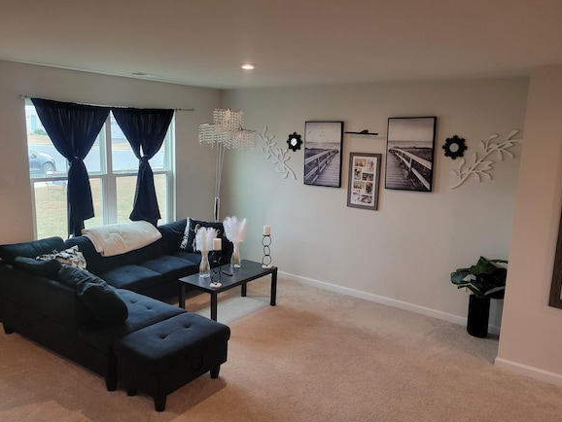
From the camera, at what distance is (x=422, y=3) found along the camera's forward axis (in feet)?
6.08

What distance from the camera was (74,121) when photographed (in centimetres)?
450

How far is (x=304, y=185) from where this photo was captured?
549 cm

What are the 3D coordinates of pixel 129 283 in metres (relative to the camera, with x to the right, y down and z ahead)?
(-1.44, 0.69, 4.28)

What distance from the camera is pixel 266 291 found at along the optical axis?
17.5 ft

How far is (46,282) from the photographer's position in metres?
3.49

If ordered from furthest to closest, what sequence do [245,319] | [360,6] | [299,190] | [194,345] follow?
[299,190]
[245,319]
[194,345]
[360,6]

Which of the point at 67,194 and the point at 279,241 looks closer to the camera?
the point at 67,194

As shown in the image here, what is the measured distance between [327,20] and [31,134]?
3.39 meters

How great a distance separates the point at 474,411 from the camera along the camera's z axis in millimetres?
3100

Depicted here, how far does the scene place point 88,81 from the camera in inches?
182

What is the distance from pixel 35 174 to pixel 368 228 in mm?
3483

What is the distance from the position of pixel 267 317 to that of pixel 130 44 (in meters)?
2.83

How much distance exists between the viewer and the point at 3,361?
351 centimetres

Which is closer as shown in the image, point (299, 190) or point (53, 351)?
point (53, 351)

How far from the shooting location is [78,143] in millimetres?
4566

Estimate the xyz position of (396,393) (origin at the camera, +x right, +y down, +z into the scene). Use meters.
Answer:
(0.85, 1.34, 3.29)

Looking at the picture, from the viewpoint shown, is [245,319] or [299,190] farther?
[299,190]

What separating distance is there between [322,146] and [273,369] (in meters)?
2.68

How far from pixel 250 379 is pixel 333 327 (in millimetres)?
1263

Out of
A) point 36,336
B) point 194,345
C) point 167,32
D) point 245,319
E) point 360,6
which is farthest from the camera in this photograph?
point 245,319

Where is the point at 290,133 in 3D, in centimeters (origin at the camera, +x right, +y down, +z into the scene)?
(11, -95, 553)

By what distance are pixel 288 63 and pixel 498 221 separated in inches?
96.4
